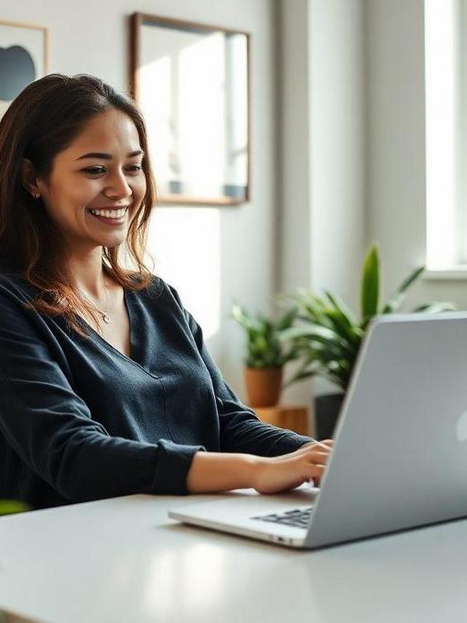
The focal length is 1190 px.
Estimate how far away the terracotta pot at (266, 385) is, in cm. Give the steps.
Edge pixels: (263, 368), (263, 408)
Actual span ≈ 14.8 cm
Apparent span = 408 - 368 = 40 px
Depth = focal length × actual span / apparent span = 1190 × 14.8 / 40 = 440.3 cm
